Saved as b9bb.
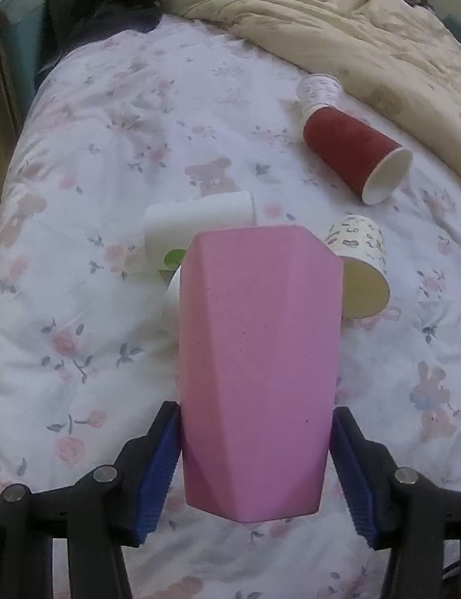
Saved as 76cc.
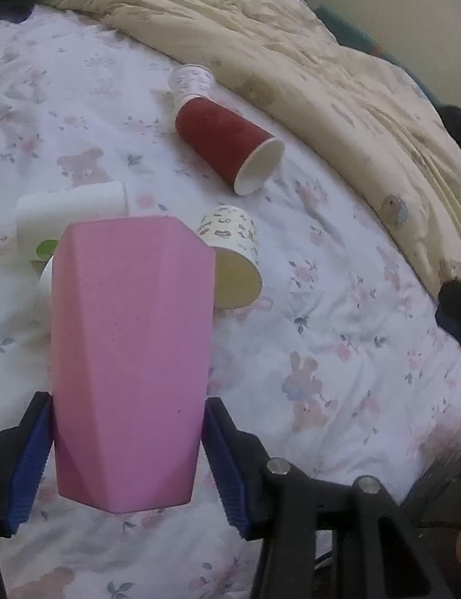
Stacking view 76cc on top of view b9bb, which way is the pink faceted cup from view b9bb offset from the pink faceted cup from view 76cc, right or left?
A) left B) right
B
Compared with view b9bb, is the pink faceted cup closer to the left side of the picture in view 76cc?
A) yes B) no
A
